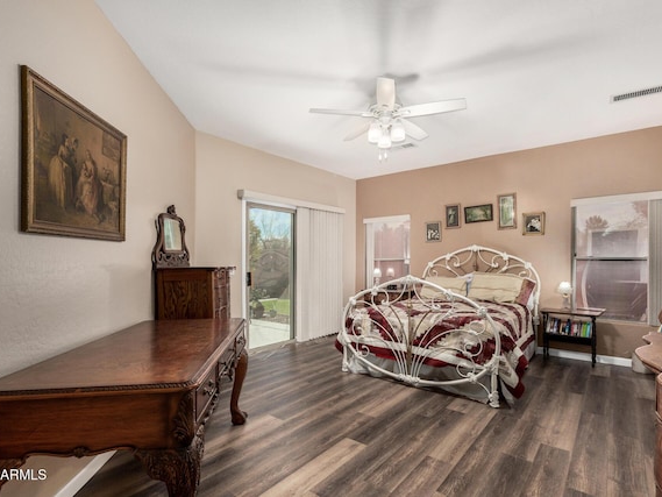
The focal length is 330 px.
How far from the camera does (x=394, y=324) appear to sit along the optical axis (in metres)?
3.47

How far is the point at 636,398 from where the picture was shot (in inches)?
116

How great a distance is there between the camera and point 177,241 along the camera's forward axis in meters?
3.29

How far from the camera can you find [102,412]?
120 centimetres

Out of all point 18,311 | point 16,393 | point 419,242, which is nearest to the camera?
point 16,393

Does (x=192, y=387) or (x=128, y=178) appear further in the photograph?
(x=128, y=178)

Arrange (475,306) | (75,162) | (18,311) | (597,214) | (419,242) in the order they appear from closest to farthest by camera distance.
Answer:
(18,311) < (75,162) < (475,306) < (597,214) < (419,242)

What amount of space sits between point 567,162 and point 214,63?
4392 mm

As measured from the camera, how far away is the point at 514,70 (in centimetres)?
265

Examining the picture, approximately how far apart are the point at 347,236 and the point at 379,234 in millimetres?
623

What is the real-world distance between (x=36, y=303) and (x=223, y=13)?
1923 millimetres

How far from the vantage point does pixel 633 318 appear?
3.93 metres

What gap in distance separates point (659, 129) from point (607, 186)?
759 millimetres

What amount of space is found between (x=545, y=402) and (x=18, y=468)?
3.53m

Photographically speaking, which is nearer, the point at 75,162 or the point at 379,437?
the point at 75,162

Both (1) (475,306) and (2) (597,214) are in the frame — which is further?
(2) (597,214)

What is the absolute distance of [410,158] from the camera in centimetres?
511

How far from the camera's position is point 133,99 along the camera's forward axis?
2500mm

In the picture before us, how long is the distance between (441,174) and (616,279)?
2729 millimetres

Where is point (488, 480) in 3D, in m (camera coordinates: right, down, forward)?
(0.91, 1.33, 1.89)

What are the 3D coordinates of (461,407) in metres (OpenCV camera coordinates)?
(1.12, 1.37, 2.82)

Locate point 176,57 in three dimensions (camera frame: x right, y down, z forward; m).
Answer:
(-1.18, -1.45, 2.54)

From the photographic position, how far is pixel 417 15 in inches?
81.3
